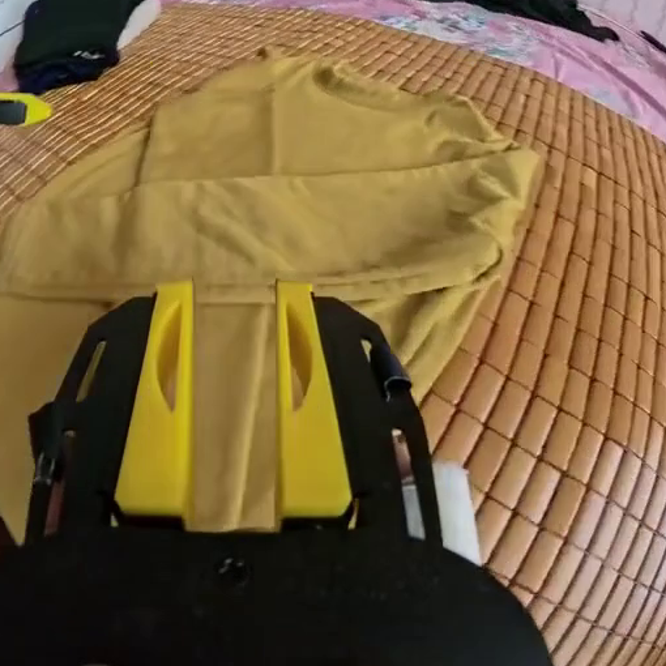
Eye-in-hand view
So how far away from us is the surface at (478, 92) in this picture? Answer: 463 millimetres.
Based on this photo, what's the distance between the surface at (349, 159) and the surface at (133, 137)? Answer: 286 millimetres.
does the camera sit more than 300 millimetres from the surface at (349, 159) Answer: Yes.
